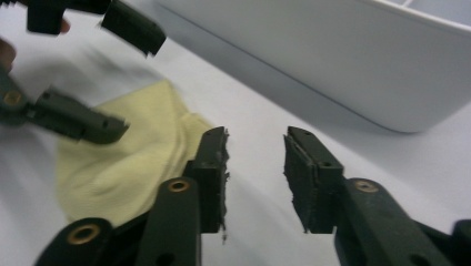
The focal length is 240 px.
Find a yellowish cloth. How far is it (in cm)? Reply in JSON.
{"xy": [110, 176], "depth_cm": 11.4}
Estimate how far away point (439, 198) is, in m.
0.14
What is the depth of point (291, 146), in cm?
8.4
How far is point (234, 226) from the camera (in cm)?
13.3
